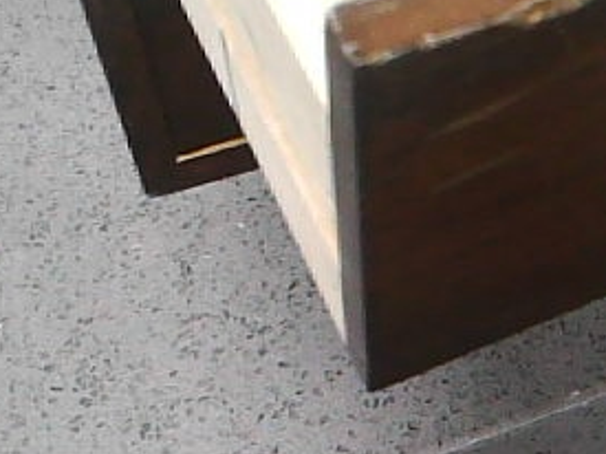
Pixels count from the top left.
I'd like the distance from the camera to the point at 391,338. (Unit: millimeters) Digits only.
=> 166
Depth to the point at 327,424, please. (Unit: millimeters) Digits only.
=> 296
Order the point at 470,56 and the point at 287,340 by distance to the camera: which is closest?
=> point at 470,56
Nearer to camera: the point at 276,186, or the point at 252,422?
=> point at 276,186
